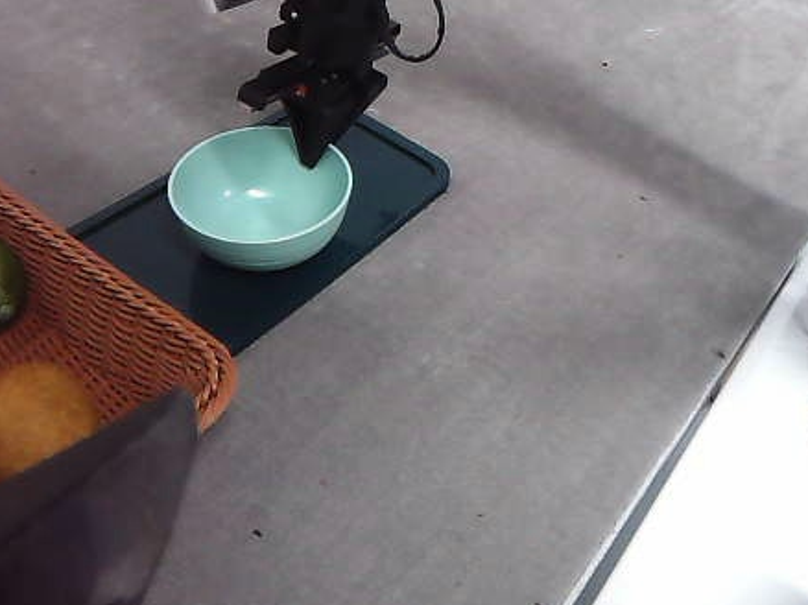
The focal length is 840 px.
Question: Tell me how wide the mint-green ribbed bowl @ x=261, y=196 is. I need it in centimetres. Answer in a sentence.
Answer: The width of the mint-green ribbed bowl @ x=261, y=196 is 12.1 cm.

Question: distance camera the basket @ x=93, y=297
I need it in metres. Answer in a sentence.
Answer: In camera coordinates, the basket @ x=93, y=297 has a depth of 0.497 m.

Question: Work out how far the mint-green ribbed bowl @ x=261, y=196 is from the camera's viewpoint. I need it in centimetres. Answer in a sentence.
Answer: Measured from the camera, the mint-green ribbed bowl @ x=261, y=196 is 62.7 cm away.

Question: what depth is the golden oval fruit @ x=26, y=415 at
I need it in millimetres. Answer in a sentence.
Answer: The range from the camera to the golden oval fruit @ x=26, y=415 is 429 mm.

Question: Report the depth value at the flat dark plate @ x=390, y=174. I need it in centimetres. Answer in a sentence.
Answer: From where the picture was taken, the flat dark plate @ x=390, y=174 is about 68.1 cm away.

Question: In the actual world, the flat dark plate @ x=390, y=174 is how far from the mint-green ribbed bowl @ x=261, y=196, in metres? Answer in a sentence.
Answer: The mint-green ribbed bowl @ x=261, y=196 lies at a distance from the flat dark plate @ x=390, y=174 of about 0.105 m.

